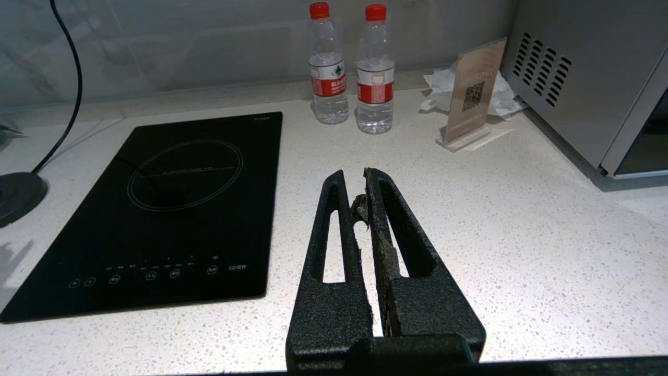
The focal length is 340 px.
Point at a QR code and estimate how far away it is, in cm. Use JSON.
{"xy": [474, 90], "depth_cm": 53.4}
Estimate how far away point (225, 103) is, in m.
0.74
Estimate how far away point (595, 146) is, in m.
0.48
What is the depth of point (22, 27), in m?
0.64
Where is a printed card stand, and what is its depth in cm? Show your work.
Position in the image: (478, 61)
Edge pixels: (459, 149), (488, 43)
Span in pixels = sqrt((488 - 459)**2 + (149 - 43)**2) = 110 px
True span ~ 16.8 cm
Distance = focal length * true span / span in pixels = 340 * 16.8 / 110 = 51.9 cm
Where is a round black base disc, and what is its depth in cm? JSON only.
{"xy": [22, 184], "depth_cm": 56.5}
